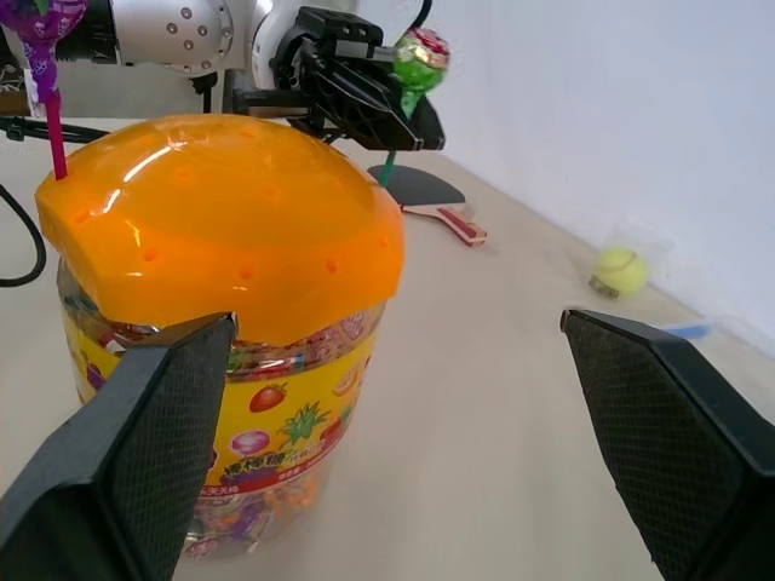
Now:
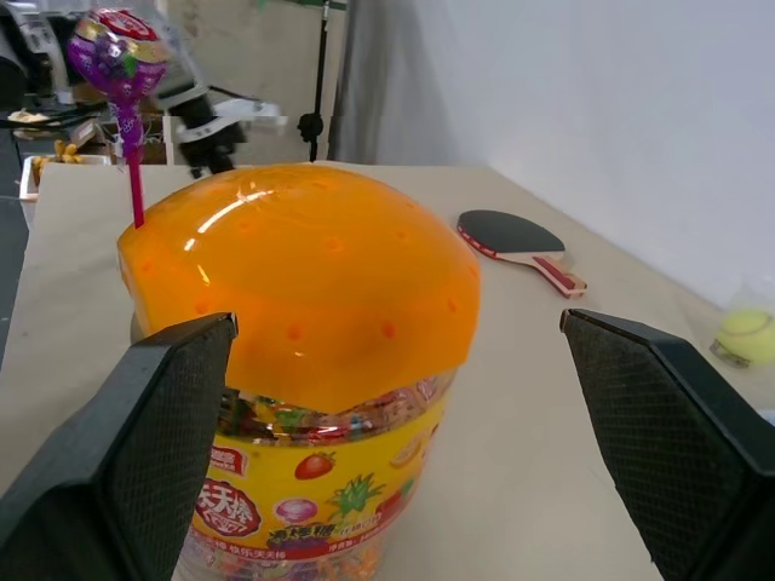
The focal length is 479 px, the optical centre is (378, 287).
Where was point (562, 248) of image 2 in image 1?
[463, 200]
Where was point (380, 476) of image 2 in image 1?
[325, 403]
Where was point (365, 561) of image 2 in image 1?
[308, 489]
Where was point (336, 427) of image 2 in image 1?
[282, 361]
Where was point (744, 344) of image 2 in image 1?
[614, 278]
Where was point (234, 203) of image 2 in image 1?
[166, 152]
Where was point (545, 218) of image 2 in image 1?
[446, 172]
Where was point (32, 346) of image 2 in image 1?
out of view
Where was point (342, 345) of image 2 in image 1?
[290, 281]
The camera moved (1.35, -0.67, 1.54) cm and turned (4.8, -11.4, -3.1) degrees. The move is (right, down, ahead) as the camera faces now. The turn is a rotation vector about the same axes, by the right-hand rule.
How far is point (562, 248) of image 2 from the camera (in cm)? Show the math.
In image 1: (463, 200)
Lens distortion: small
With the camera's turn undone = (463, 200) rotated by (-4.8, 11.4, 3.1) degrees = (569, 245)
Shift in x = 569 - 562 = 7 px, too small to triangulate
Depth by eye ≈ 68.2 cm
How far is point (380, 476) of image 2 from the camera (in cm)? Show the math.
In image 1: (325, 403)
Lens distortion: small
With the camera's turn undone = (325, 403) rotated by (-4.8, 11.4, 3.1) degrees = (413, 446)
Shift in x = 413 - 380 = 33 px
Pixels from centre = 413 - 378 = 35 px
Depth = (focal length · move right - pixels from centre · move ahead) / shift = (479 · 1.35 - 35 · 1.54) / 33 = (646.65 - 53.9) / 33 = 592.75 / 33 = 18.0 cm
